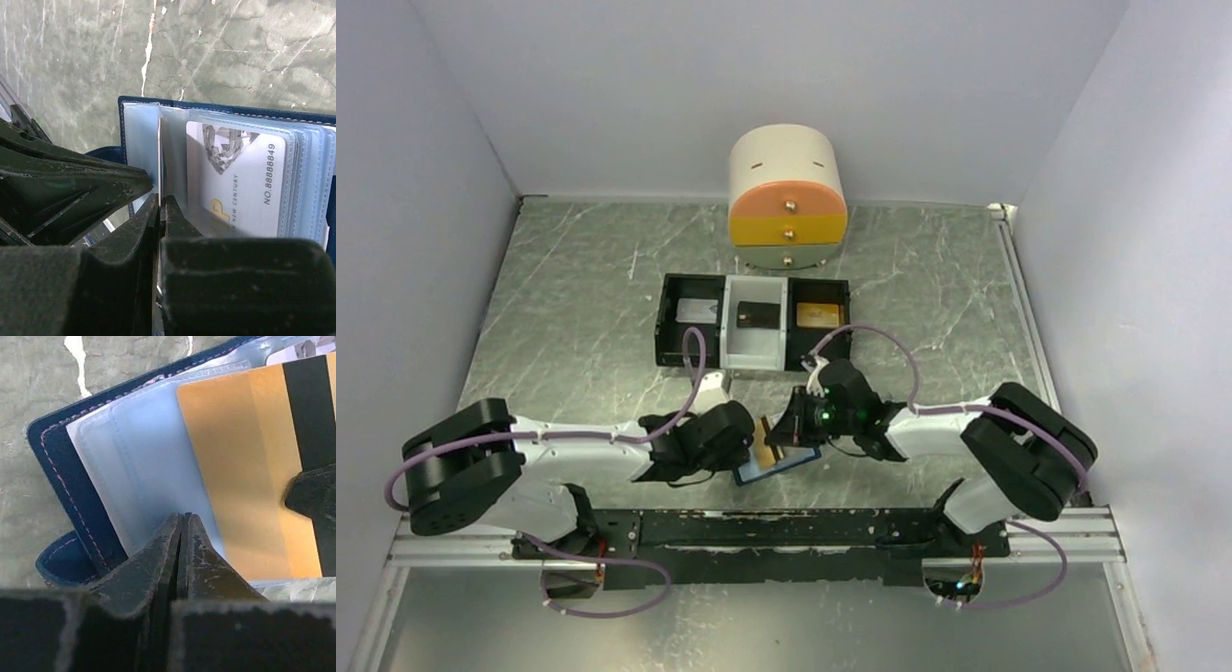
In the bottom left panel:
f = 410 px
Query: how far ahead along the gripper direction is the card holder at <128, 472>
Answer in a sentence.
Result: For the fingertips to be even with the card holder at <128, 472>, the arm must advance 0.5 cm.
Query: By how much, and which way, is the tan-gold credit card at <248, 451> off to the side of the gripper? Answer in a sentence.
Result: Compared with the fingertips, the tan-gold credit card at <248, 451> sits off to the side by 1.5 cm right.
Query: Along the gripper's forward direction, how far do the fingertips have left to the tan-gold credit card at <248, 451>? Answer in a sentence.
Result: The tan-gold credit card at <248, 451> lies ahead of the gripper tips, along the gripper axis, by 1.3 cm.
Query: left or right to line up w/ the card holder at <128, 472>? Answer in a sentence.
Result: To grasp the card holder at <128, 472>, the jaws have to slide left.
